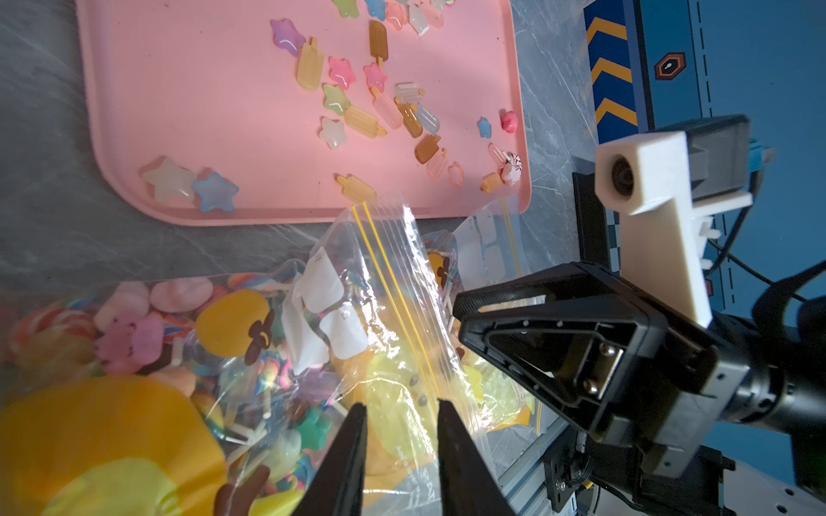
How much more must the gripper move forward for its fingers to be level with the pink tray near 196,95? 11.6 centimeters
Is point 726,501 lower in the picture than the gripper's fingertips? Yes
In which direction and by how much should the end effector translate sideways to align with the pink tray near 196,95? Left: 11.4 centimeters
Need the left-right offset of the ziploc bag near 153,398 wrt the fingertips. Left: 9.0 centimeters
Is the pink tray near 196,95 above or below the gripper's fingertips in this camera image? Above
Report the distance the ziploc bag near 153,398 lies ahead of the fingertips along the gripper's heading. 0.9 centimeters
